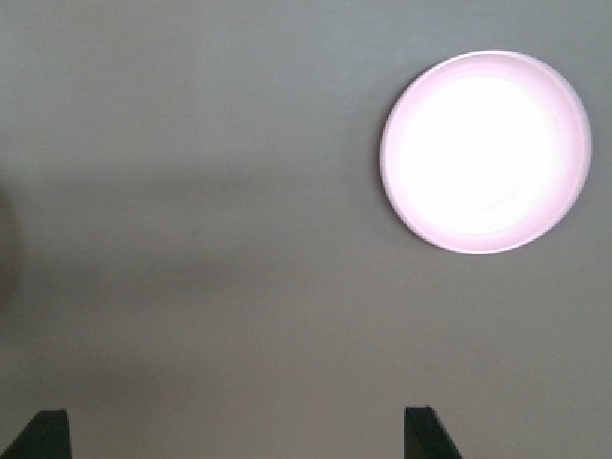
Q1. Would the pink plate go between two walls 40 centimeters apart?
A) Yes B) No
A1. A)

